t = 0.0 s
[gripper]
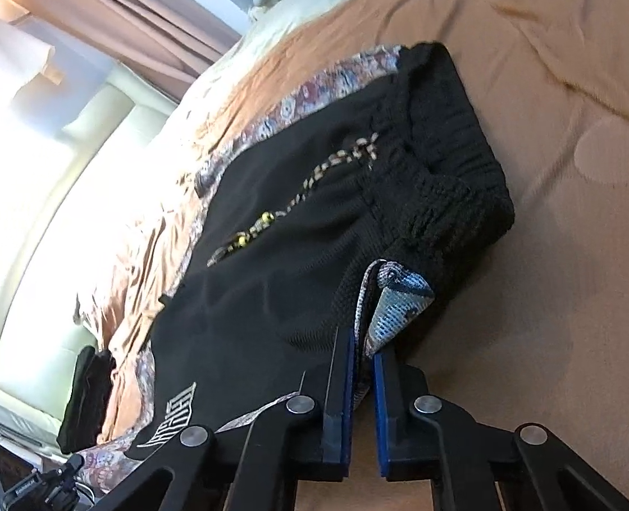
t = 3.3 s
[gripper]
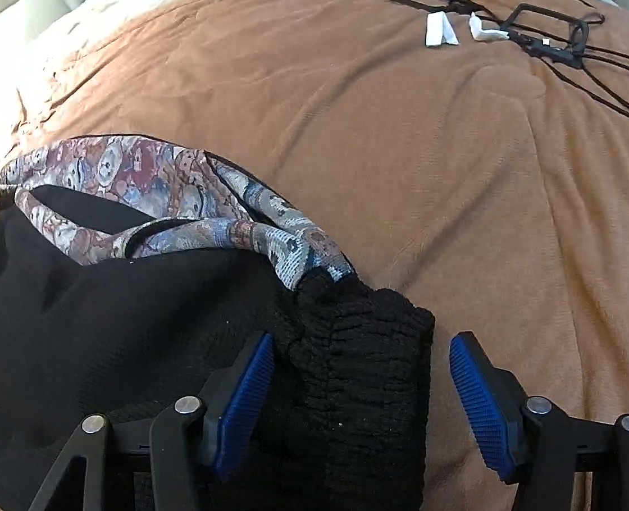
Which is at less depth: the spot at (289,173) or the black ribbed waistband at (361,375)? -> black ribbed waistband at (361,375)
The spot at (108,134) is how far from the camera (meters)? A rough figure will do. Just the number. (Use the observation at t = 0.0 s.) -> 1.3
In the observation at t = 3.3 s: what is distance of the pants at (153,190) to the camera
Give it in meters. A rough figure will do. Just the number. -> 0.2
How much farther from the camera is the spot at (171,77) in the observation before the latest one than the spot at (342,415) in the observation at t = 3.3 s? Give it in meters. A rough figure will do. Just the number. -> 1.2
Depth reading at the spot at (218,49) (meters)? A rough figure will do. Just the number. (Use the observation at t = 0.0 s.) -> 1.2
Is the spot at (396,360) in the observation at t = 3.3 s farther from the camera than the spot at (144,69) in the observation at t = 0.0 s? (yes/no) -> No.
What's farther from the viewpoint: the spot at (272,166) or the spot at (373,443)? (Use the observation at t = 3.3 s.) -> spot at (272,166)
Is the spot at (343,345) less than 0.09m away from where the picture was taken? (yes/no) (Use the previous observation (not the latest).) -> No.
